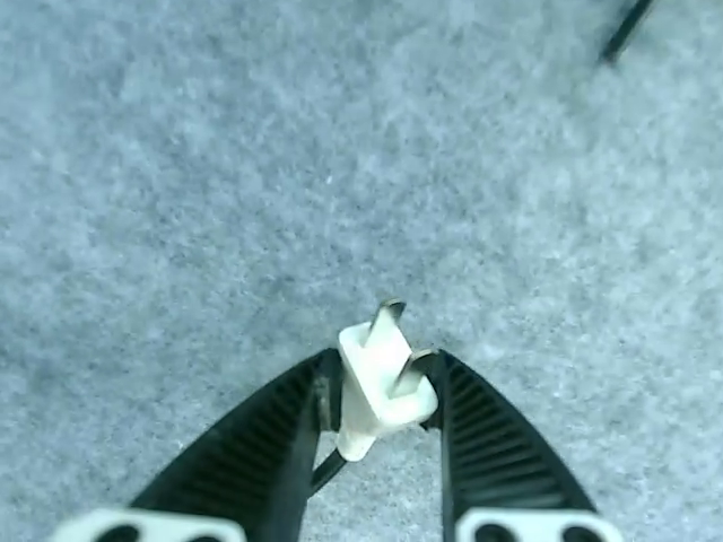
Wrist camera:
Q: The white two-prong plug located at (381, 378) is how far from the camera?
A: 111 millimetres.
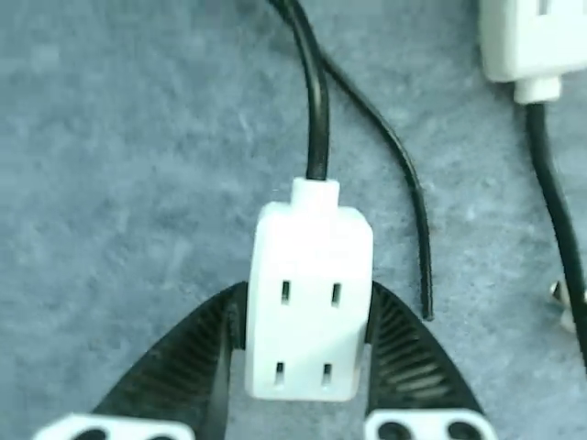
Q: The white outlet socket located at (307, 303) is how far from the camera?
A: 106 millimetres.
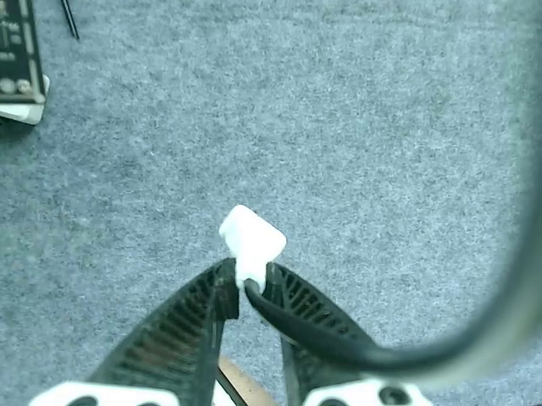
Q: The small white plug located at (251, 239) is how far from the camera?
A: 136 millimetres.
